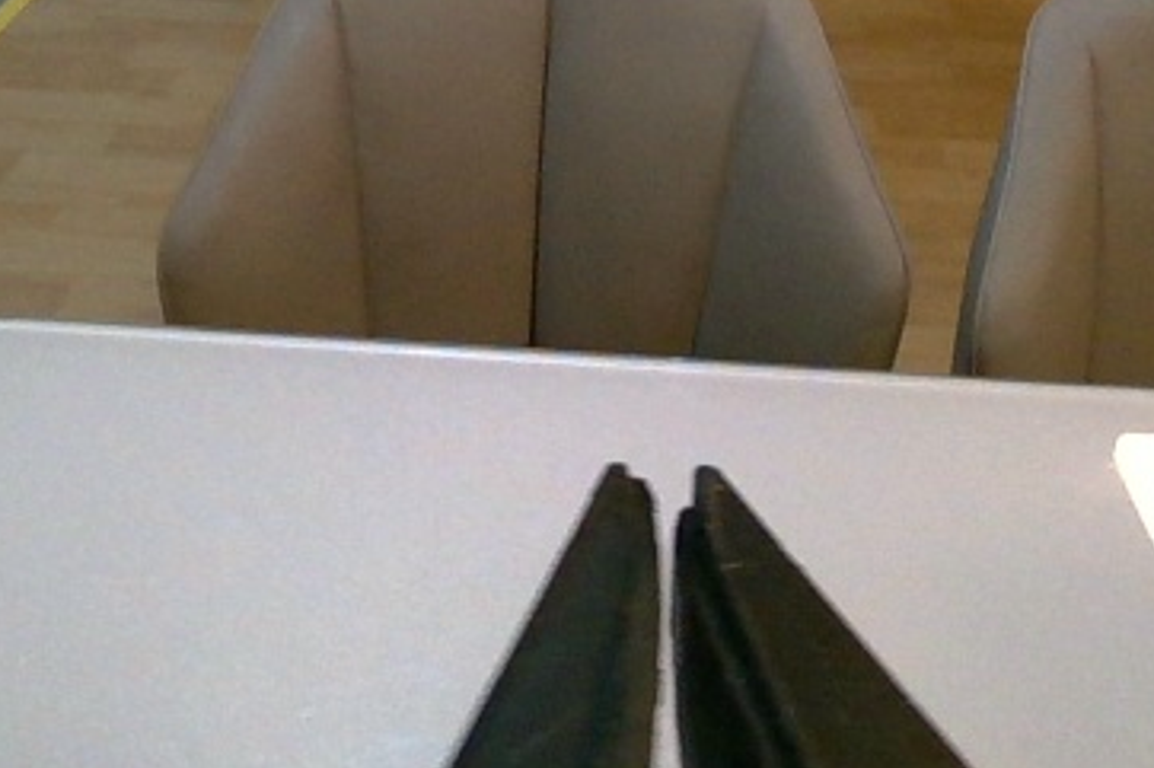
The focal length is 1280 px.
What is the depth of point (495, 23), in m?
0.850
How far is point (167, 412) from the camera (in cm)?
68.8
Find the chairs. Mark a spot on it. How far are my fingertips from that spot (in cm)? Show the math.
Where the fingertips would meet: at (651, 505), depth ≈ 10.2 cm
Chairs: at (540, 132), depth ≈ 86.5 cm
Ahead = object depth - fingertip depth = 86.5 - 10.2 = 76.3 cm
Right of the fingertips ≈ -0.9 cm
Down from the fingertips ≈ -9.2 cm
Distance = √(ahead² + right² + down²) = √(76.3² + (-0.9)² + (-9.2)²) = 76.9 cm
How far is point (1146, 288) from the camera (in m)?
0.823
